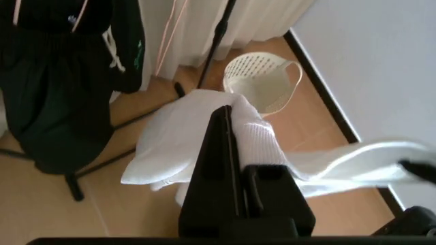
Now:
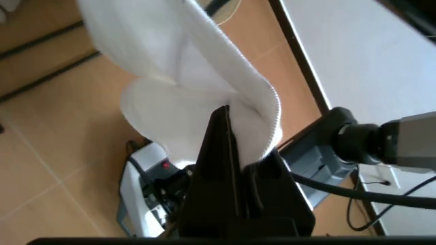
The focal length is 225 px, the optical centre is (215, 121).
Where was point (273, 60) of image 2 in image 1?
[324, 142]
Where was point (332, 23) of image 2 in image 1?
[384, 110]
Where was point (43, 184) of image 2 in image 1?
out of view
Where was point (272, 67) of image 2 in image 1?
[323, 148]
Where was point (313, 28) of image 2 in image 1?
[363, 114]
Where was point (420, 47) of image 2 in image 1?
out of view
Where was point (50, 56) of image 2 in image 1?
[130, 137]
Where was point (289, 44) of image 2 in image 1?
[339, 127]
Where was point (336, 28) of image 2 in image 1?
[389, 114]
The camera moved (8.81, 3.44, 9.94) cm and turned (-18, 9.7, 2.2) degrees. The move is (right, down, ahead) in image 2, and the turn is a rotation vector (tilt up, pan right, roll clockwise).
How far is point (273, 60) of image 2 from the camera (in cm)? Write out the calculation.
Same point in image 1: (324, 142)
Lens distortion: small
With the camera's turn undone = (324, 142) rotated by (18, -9.7, -2.2) degrees = (281, 68)
Parallax in x = 281 - 273 = 8 px, too small to triangulate
Depth ≈ 158.9 cm
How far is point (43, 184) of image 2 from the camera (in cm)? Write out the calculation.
Same point in image 1: out of view, so can't triangulate
Depth ≈ 104.8 cm
